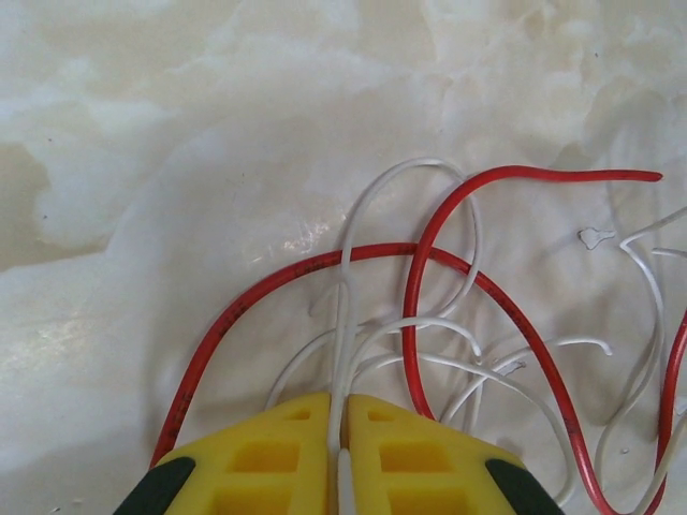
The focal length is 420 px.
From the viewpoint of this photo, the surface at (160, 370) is 9 cm away.
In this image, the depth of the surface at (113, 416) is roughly 8 cm.
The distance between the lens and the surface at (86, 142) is 8 cm.
